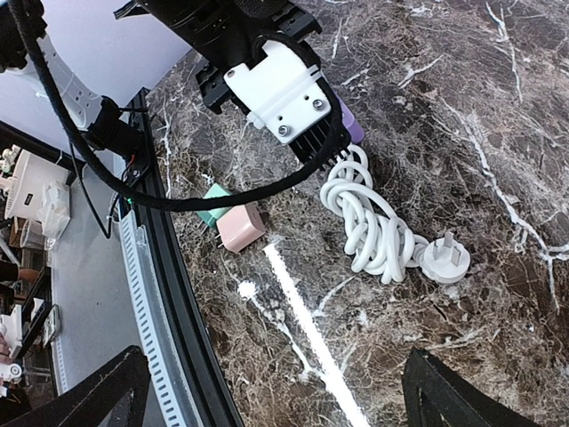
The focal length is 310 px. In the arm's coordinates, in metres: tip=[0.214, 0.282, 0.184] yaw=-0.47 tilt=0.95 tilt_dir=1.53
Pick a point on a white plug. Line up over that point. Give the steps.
White plug: pixel (442, 260)
Where the gripper would land: (382, 341)
Offset right in the picture ≈ 0.057 m
Offset up in the picture ≈ 0.053 m
Picture right, in the arm's axes = (cos(yaw), sin(yaw)) = (cos(-0.47), sin(-0.47)) = (0.892, -0.453)
Picture up, in the arm's axes = (-sin(yaw), cos(yaw)) = (0.453, 0.892)
Move = offset right · picture right + offset up · picture up = 0.057 · (0.892, -0.453) + 0.053 · (0.453, 0.892) = (0.075, 0.021) m
Goal = tip + move = (0.214, 0.282) + (0.075, 0.021) = (0.289, 0.303) m
Distance to move = √(0.075² + 0.021²) = 0.078 m
Lined up before the move (within 0.02 m)? 0.078 ≥ 0.02, so no
